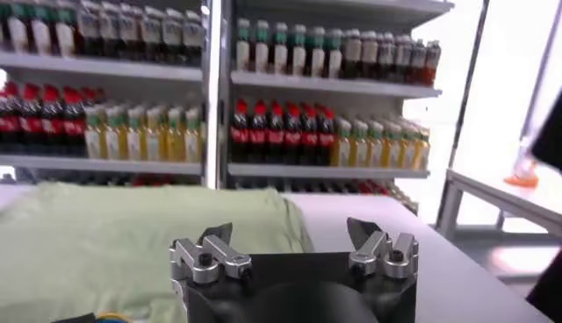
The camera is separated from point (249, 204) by 52.2 centimeters.
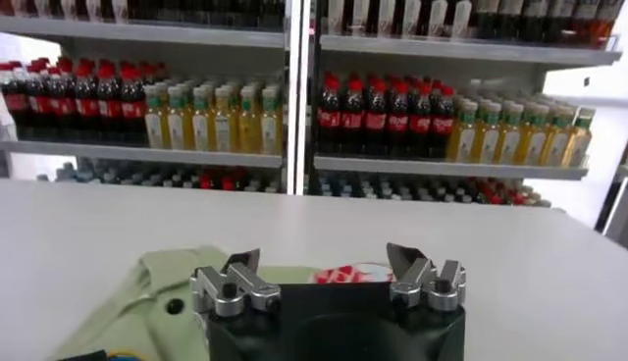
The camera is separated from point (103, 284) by 33.0 centimeters.
